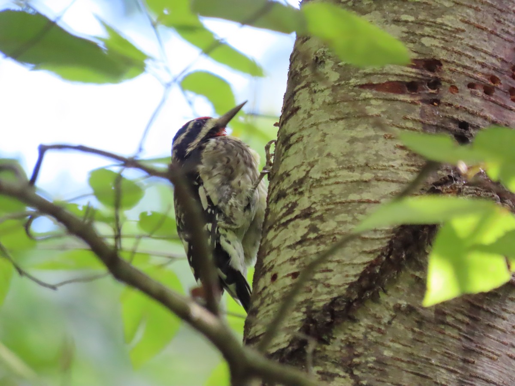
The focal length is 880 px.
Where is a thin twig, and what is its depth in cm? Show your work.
Position in the image: (182, 198)
Edge pixels: (57, 144), (218, 278)
Apparent size = √((218 − 57)² + (278 − 144)²) = 209 px
Actual size ≈ 15.8 cm
Distance = focal length × actual size / apparent size = 880 × 15.8 / 209 = 66.5 cm
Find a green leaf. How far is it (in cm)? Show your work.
Position in the image: (424, 211)
Edge pixels: (358, 224), (493, 203)
Apparent size = √((493 − 358)² + (224 − 203)²) = 137 px
Actual size ≈ 9.8 cm
Distance = focal length × actual size / apparent size = 880 × 9.8 / 137 = 62.9 cm
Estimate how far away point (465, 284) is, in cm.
69.1
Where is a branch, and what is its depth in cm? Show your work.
Position in the image: (323, 257)
Edge pixels: (257, 347), (430, 162)
Apparent size = √((430 − 257)² + (347 − 162)²) = 253 px
Actual size ≈ 19.6 cm
Distance = focal length × actual size / apparent size = 880 × 19.6 / 253 = 68.2 cm
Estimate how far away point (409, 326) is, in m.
0.885
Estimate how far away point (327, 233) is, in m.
0.949
